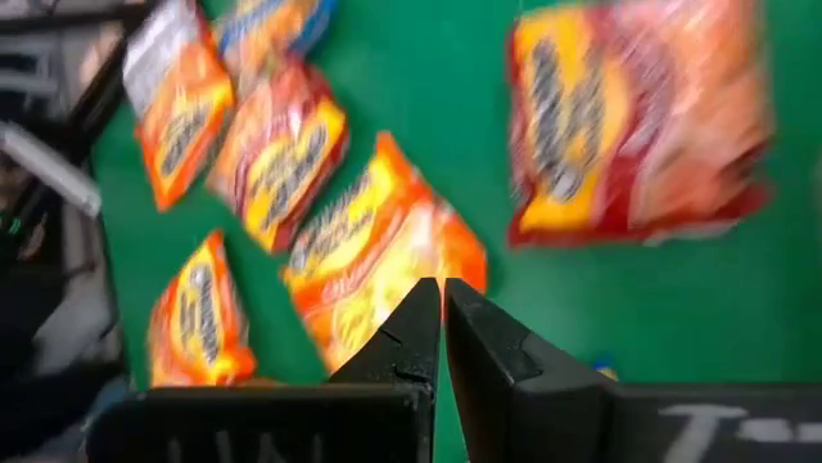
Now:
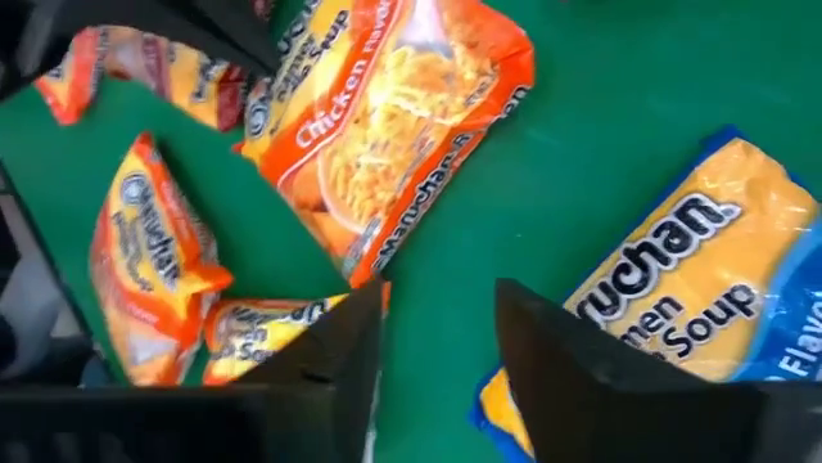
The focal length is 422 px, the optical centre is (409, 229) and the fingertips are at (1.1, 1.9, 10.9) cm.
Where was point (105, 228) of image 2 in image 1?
[171, 302]
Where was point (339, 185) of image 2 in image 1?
[344, 332]
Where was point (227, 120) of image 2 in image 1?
[279, 247]
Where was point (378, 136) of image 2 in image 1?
[376, 307]
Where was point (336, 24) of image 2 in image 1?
[363, 218]
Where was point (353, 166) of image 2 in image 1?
[356, 322]
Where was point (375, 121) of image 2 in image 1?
[376, 296]
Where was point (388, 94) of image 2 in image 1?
[388, 280]
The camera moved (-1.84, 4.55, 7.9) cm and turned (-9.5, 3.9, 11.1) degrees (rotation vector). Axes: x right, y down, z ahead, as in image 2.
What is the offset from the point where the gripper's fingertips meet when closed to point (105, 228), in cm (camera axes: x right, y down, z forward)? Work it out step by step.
In image 1: (171, 302)
Lens distortion: small
Corrected for the turn = (171, 302) rotated by (9.5, -3.9, -11.1) degrees = (150, 281)
Shift in y = 281 − 228 = 53 px
Pixels from centre = 281 − 229 = 52 px
Depth = (focal length × move down − pixels from centre × move ahead) / shift = (422 × 4.55 − 52 × 7.9) / 53 = (1920.1 − 410.8) / 53 = 1509.3 / 53 = 28.5 cm
Right of the camera ≈ -20.7 cm
Down from the camera ≈ -0.1 cm
Offset = (right, down, depth) − fingertips = (-20.7, -0.1, 28.5) − (1.1, 1.9, 10.9) = (-21.8, -2.0, 17.6) cm
Between the fingers? no
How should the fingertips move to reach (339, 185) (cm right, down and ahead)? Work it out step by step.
In image 1: (344, 332)
Lens distortion: small
Corrected for the turn = (344, 332) rotated by (9.5, -3.9, -11.1) degrees = (331, 274)
Shift in y = 274 − 185 = 89 px
Pixels from centre = 274 − 229 = 45 px
Depth = (focal length × move down − pixels from centre × move ahead) / shift = (422 × 4.55 − 45 × 7.9) / 89 = (1920.1 − 355.5) / 89 = 1564.6 / 89 = 17.6 cm
Right of the camera = (x − centre x) × depth / focal length = (339 − 409) × 17.6 / 422 = -2.9 cm
Down from the camera = (y − centre y) × depth / focal length = (185 − 229) × 17.6 / 422 = -1.8 cm
Offset = (right, down, depth) − fingertips = (-2.9, -1.8, 17.6) − (1.1, 1.9, 10.9) = (-4.0, -3.7, 6.7) cm
Between the fingers? no
